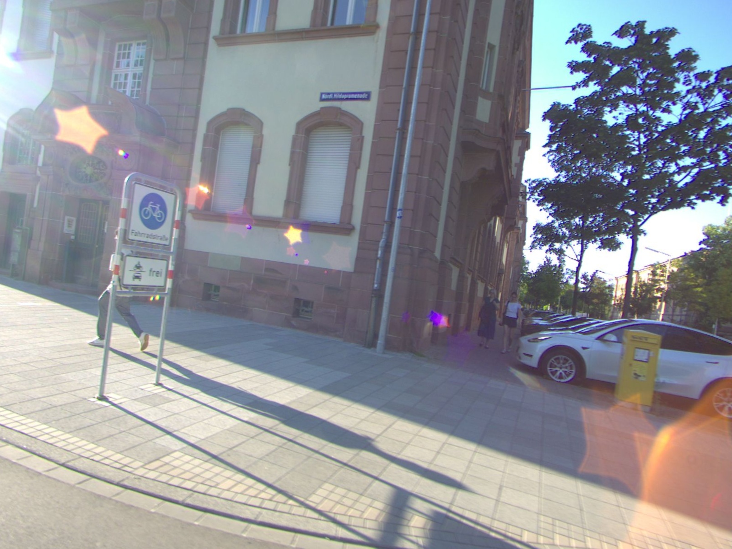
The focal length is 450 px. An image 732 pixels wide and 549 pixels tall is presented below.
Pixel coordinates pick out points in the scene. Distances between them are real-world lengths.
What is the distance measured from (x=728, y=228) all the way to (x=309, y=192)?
211ft

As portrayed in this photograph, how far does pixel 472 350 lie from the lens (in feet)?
40.7

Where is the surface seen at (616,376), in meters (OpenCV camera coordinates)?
(5.05, 1.98, 9.31)

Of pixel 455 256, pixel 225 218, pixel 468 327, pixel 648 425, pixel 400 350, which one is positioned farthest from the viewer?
pixel 468 327

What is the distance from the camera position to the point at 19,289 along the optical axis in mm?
10722

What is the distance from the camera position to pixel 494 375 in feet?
28.7

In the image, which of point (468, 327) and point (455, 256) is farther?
point (468, 327)

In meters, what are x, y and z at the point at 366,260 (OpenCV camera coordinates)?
(0.01, -0.28, 9.55)

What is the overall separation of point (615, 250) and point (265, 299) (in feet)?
77.3

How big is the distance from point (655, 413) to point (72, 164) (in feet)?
47.9

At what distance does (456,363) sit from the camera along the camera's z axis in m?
9.42

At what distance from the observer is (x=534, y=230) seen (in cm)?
2521

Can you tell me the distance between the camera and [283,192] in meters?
10.6

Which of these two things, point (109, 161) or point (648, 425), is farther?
point (109, 161)

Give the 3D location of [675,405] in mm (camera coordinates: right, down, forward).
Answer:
(6367, 2605, 9538)

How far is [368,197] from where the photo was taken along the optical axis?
9.89 meters

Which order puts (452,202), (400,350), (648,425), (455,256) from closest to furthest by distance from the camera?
(648,425)
(400,350)
(452,202)
(455,256)

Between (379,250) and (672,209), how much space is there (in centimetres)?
835

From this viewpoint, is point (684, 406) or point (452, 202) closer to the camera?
point (684, 406)

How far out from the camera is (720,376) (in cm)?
878

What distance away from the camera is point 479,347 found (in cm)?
1340

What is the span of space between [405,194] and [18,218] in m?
13.3

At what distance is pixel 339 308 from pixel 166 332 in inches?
141
